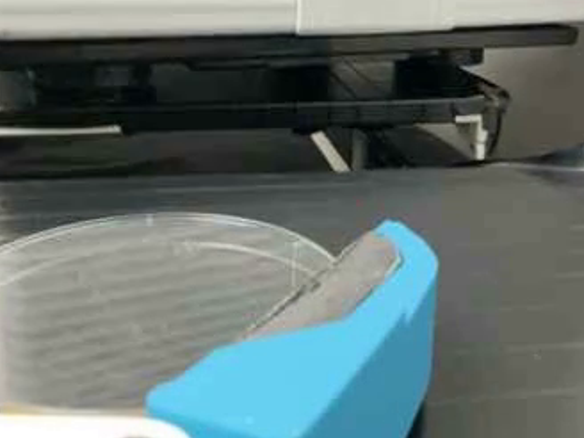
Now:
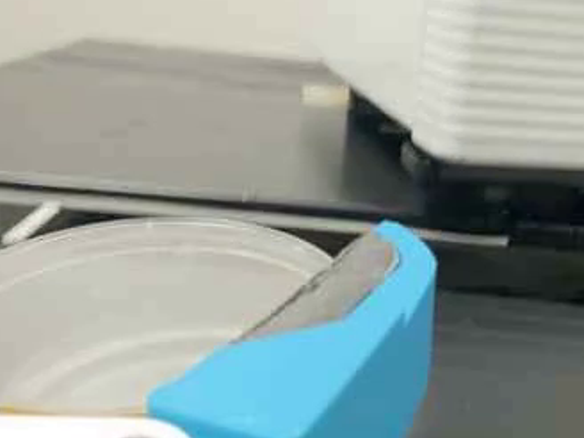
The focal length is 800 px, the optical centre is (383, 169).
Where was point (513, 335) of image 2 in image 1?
[49, 216]
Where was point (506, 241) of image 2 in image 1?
[118, 129]
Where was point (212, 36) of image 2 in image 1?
out of view
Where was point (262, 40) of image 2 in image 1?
out of view
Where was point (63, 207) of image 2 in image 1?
out of view
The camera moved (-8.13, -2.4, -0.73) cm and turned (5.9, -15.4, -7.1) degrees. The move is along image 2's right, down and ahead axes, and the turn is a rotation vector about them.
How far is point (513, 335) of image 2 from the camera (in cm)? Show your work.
In image 1: (49, 216)
Lens distortion: small
Without the rotation = (49, 216) rotated by (-5.9, 15.4, 7.1) degrees = (271, 267)
Disparity in x = 271 − 513 = -242 px
Pixels from centre = 271 − 383 = -112 px
Depth = (focal length × move right − pixels from centre × move ahead) ÷ disparity = (800 × (-8.13) − (-112) × (-0.73)) ÷ (-242) = (-6504 − 81.76) ÷ (-242) = -6585.76 ÷ (-242) = 27.2 cm
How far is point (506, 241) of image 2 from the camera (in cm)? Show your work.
In image 1: (118, 129)
Lens distortion: small
Without the rotation = (118, 129) rotated by (-5.9, 15.4, 7.1) degrees = (343, 194)
Disparity in x = 343 − 506 = -163 px
Pixels from centre = 343 − 383 = -40 px
Depth = (focal length × move right − pixels from centre × move ahead) ÷ disparity = (800 × (-8.13) − (-40) × (-0.73)) ÷ (-163) = (-6504 − 29.2) ÷ (-163) = -6533.2 ÷ (-163) = 40.1 cm
